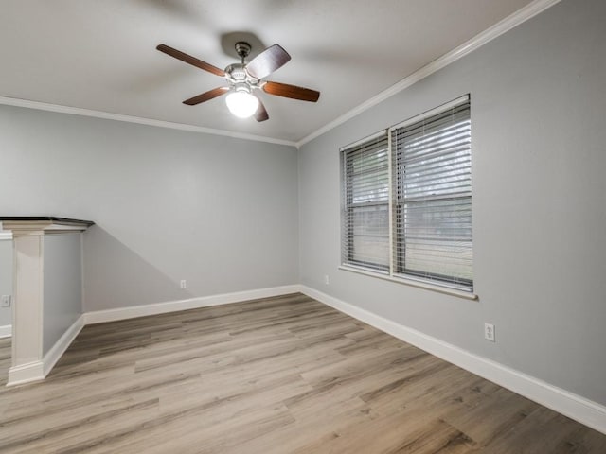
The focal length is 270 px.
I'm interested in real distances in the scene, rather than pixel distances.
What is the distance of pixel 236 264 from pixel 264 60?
2811 mm

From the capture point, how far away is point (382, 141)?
290 centimetres

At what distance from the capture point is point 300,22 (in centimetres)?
183

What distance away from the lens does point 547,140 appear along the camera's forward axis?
1.64 metres

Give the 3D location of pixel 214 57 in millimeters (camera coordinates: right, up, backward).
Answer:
(-707, 1358, -2191)

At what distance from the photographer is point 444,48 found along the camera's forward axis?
2102mm

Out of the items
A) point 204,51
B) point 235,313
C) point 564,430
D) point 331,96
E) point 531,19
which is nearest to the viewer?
point 564,430

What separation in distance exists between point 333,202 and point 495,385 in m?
2.41

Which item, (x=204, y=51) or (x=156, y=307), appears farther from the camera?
(x=156, y=307)

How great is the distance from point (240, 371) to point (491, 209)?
2168 mm

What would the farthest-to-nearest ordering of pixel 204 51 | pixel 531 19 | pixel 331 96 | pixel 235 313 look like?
pixel 235 313
pixel 331 96
pixel 204 51
pixel 531 19

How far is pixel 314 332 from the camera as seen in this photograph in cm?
281

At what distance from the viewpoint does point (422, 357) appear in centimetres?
226

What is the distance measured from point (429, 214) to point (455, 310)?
81cm

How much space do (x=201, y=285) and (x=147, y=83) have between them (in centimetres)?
242

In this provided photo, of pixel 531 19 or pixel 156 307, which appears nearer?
pixel 531 19

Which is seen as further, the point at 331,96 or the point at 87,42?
the point at 331,96

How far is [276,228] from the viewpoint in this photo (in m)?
4.23

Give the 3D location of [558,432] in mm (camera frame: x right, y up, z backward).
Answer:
(1331, -1074, -1431)

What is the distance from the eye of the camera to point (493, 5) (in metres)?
1.68

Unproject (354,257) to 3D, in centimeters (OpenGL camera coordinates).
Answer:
(64, -38, -340)

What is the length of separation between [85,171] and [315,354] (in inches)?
126

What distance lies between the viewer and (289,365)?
2154 millimetres
